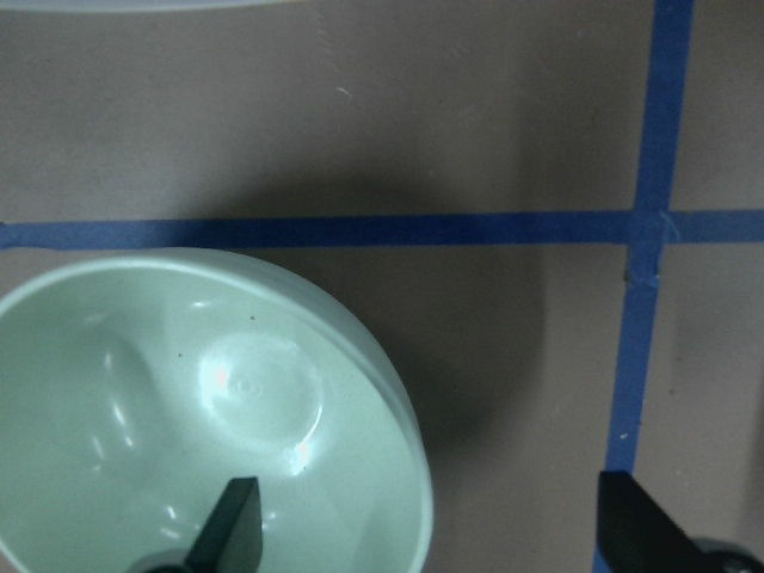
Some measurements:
Input: In the wrist camera, up or down from the end effector centerline, how far is the green bowl located at (171, 373) (centimeters)?
Output: Up: 2.4 centimeters.
Input: Sideways, where's the green bowl located at (171, 373) compared to the fingertips (centimeters)?
Output: Left: 8.7 centimeters.
Input: Approach-axis distance from fingertips to the green bowl located at (171, 373), please. In centimeters, please.
Output: 3.5 centimeters.
